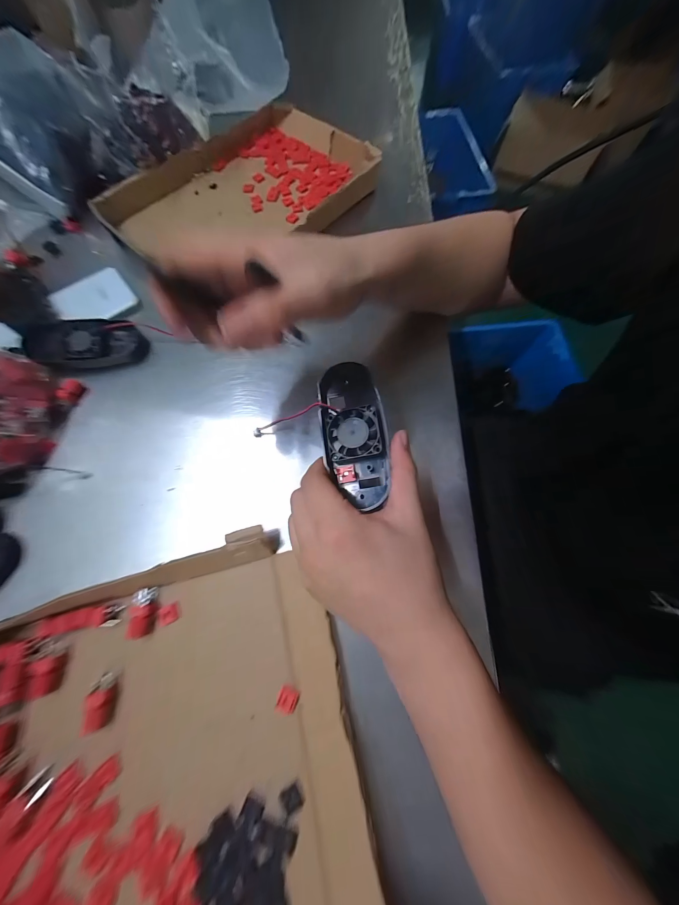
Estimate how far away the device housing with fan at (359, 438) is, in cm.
22.2
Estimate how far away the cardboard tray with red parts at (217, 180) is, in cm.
37.6
